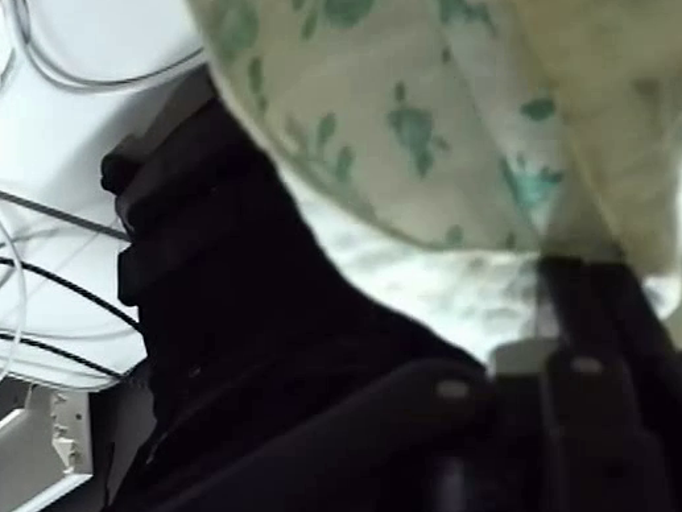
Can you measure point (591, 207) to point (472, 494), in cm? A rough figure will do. 6cm
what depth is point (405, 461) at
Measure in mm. 109mm
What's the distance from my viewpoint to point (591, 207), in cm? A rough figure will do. 16cm
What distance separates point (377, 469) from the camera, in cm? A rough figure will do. 11cm
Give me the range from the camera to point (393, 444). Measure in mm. 110mm
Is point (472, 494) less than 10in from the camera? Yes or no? yes
